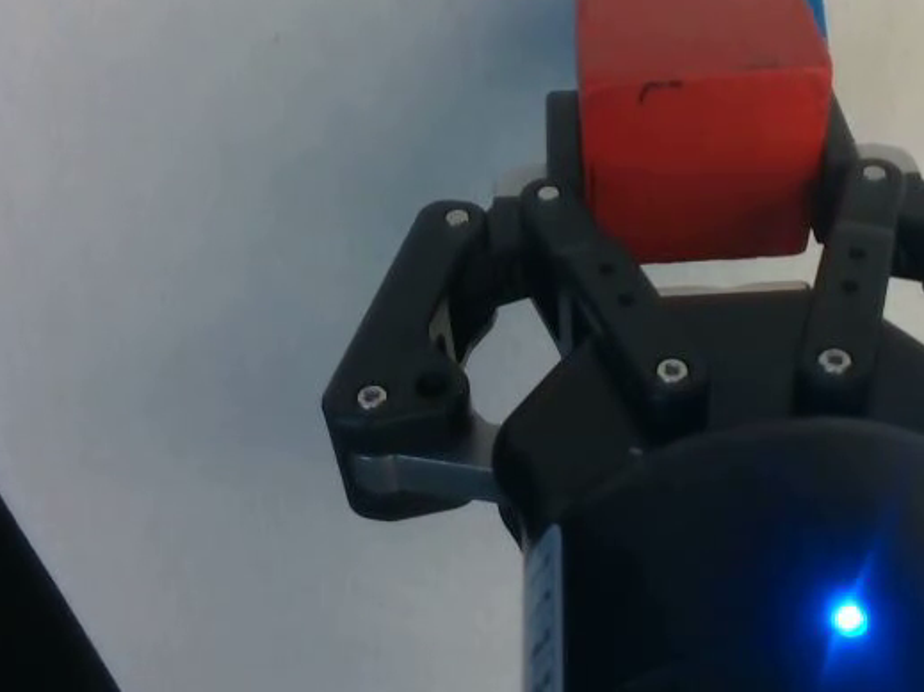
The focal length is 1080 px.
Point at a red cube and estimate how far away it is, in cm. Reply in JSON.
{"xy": [702, 59], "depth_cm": 18.7}
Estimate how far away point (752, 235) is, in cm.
20.6
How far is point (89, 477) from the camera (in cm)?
45.4
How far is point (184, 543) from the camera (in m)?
0.48
